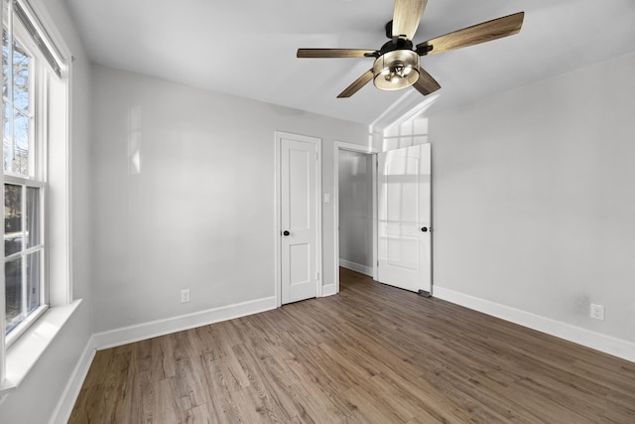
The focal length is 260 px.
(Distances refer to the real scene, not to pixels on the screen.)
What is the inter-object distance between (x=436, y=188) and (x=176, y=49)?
3297 millimetres

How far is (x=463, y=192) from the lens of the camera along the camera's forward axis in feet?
10.9

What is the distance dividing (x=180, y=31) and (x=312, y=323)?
2.85 m

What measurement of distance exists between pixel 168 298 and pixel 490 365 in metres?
2.94

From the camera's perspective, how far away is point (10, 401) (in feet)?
3.34

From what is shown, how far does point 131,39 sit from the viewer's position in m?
2.02

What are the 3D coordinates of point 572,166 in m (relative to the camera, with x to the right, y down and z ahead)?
(2.42, -0.43, 2.50)

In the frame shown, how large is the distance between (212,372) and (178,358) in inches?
15.8

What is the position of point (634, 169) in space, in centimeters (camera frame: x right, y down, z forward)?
(263, -35, 219)

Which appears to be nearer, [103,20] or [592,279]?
[103,20]

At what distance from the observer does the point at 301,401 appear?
1.73 metres

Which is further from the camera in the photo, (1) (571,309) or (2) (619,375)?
(1) (571,309)

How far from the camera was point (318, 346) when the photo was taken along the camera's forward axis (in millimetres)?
2406

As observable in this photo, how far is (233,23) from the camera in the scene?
6.08ft

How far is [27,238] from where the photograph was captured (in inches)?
57.8

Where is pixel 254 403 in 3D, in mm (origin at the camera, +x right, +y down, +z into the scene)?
(-410, 1247, 1722)

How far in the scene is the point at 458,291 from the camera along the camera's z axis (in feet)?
11.0

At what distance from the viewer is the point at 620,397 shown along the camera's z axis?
1771mm

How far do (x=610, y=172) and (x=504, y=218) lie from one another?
2.98 ft

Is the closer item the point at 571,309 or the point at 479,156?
the point at 571,309

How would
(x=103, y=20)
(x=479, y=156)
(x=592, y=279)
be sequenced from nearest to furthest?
(x=103, y=20)
(x=592, y=279)
(x=479, y=156)

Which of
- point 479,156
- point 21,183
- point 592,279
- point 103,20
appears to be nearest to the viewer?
point 21,183

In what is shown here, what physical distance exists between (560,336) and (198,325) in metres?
3.59
